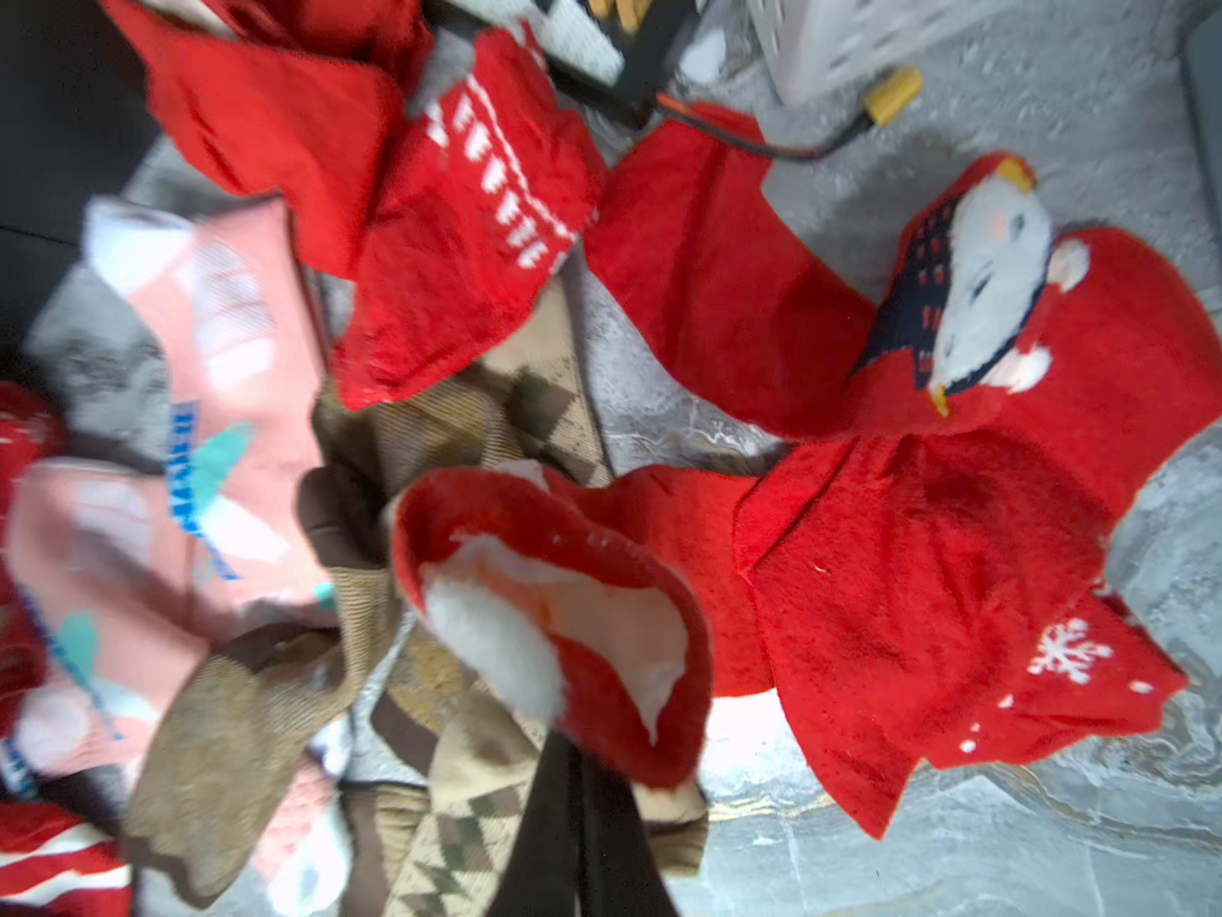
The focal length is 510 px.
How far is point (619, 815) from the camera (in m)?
0.069
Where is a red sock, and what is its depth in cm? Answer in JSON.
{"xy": [493, 186], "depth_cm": 20.5}
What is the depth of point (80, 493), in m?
0.274
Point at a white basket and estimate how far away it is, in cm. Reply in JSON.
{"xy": [823, 40], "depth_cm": 15.4}
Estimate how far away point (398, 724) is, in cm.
24.3
